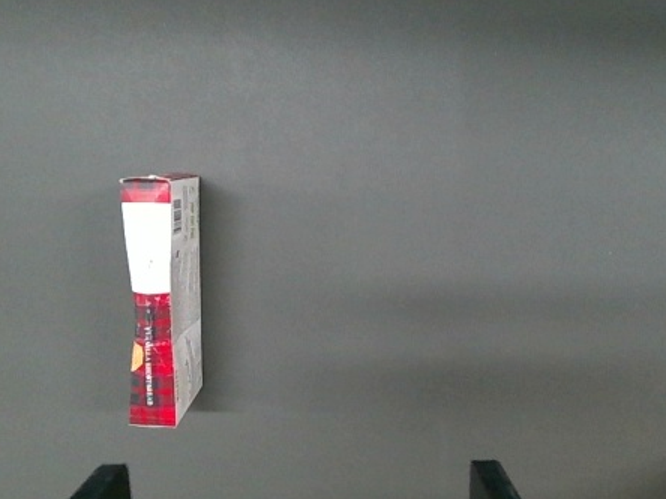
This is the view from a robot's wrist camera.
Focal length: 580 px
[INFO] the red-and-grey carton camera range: 45 cm
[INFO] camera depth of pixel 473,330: 55 cm
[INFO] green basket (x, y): not in frame
